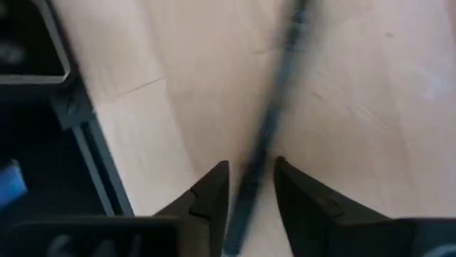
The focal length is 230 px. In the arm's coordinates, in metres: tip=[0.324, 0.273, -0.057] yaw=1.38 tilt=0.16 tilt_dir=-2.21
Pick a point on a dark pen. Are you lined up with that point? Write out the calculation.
Dark pen: pixel (274, 115)
Where the gripper would land: (252, 163)
Gap right in the picture ≈ 0.010 m
Gap up in the picture ≈ 0.024 m
Picture right, in the arm's axes = (cos(yaw), sin(yaw)) = (cos(1.38), sin(1.38)) = (0.190, 0.982)
Picture up, in the arm's axes = (-sin(yaw), cos(yaw)) = (-0.982, 0.190)
Move = gap right × picture right + gap up × picture up = 0.010 × (0.190, 0.982) + 0.024 × (-0.982, 0.190) = (-0.022, 0.014) m
Target = tip + move = (0.324, 0.273) + (-0.022, 0.014) = (0.302, 0.287) m
Distance to move = √((-0.022)² + 0.014²) = 0.026 m
Lined up (within 0.02 m)? 0.026 ≥ 0.02, so no
